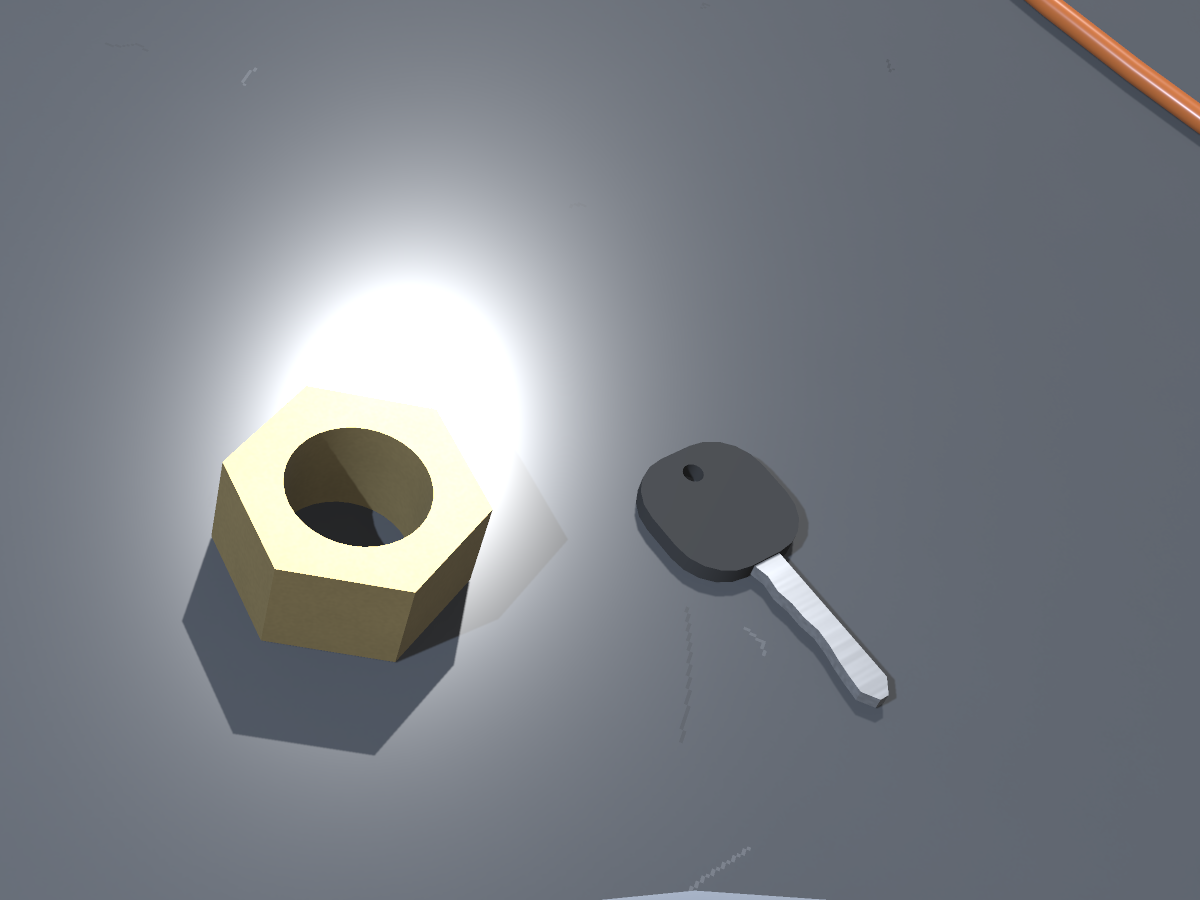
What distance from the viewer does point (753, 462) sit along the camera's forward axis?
37.7cm

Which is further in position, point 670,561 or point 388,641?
point 670,561

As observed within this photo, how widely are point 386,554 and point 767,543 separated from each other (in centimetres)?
7.7

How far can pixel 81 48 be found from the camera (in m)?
0.410

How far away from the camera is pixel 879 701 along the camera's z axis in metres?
0.350

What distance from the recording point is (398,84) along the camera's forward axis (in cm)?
42.5

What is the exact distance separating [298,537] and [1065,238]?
0.204m

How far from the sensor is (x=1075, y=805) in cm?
34.9

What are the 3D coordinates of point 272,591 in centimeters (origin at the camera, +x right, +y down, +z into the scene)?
(-5.2, 2.2, 32.0)

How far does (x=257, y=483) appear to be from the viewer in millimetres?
325

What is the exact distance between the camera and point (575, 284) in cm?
40.0

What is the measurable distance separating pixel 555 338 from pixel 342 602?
88 millimetres

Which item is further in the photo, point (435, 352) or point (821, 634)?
point (435, 352)

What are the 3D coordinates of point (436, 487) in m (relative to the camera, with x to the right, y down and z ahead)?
(-0.027, 0.006, 0.334)

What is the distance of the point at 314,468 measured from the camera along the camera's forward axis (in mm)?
342

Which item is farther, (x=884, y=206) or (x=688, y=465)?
(x=884, y=206)

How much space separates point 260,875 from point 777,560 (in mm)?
111
